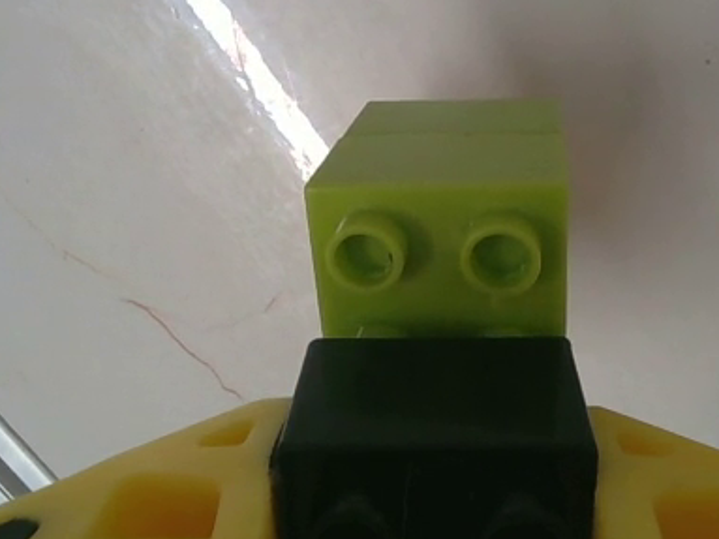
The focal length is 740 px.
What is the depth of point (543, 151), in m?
0.10
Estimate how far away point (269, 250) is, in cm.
18.3
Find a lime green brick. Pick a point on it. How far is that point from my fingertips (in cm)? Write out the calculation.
Where the fingertips would meet: pixel (436, 440), depth ≈ 9.4 cm
Lime green brick: pixel (440, 222), depth ≈ 8.7 cm
Ahead = object depth - fingertip depth = 8.7 - 9.4 = -0.7 cm
Right of the fingertips ≈ 0.0 cm
Down from the fingertips ≈ -2.8 cm
Straight-line distance = sqrt(ahead^2 + right^2 + down^2) = sqrt((-0.7)^2 + 0.0^2 + (-2.8)^2) = 2.9 cm
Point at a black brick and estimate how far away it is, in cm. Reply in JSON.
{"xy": [434, 479], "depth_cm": 7.2}
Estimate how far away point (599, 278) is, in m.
0.17
